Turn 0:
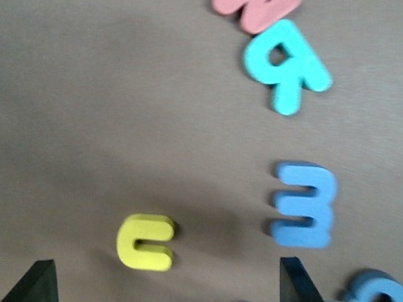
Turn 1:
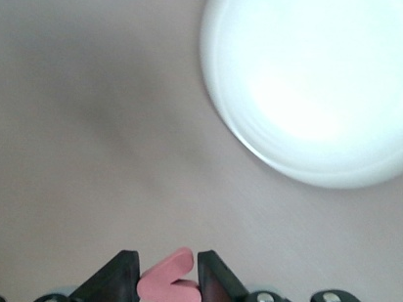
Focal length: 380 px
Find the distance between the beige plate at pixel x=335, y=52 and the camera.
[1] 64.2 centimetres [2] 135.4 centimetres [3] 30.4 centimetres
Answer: 3
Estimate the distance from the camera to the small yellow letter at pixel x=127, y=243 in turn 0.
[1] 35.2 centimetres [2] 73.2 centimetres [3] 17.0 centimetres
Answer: 3
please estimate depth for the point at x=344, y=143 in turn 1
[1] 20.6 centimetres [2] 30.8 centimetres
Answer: 2
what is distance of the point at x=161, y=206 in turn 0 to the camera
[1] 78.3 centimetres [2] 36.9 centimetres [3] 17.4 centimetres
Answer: 3
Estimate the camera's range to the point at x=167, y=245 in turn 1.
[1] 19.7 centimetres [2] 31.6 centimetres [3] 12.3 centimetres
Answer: 2
